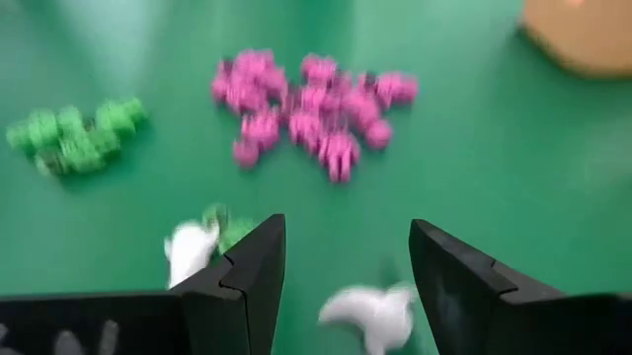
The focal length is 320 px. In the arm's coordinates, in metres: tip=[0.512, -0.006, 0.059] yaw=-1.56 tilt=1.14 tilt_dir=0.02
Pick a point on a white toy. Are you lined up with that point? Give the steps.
White toy: pixel (373, 309)
Spot straight below the gripper: (345, 270)
Error right in the picture: about 0.009 m
Error up in the picture: about -0.017 m
Picture right, in the arm's axes = (cos(yaw), sin(yaw)) = (cos(-1.56), sin(-1.56)) = (0.011, -1.000)
Picture up, in the arm's axes = (-sin(yaw), cos(yaw)) = (1.000, 0.011)
Move = error right * picture right + error up * picture up = 0.009 * (0.011, -1.000) + (-0.017) * (1.000, 0.011) = (-0.017, -0.009) m
New position = tip + move = (0.512, -0.006) + (-0.017, -0.009) = (0.495, -0.015) m
Distance to move = sqrt((-0.017)^2 + (-0.009)^2) = 0.019 m
Lined up (within 0.02 m)? 0.019 < 0.02, so yes
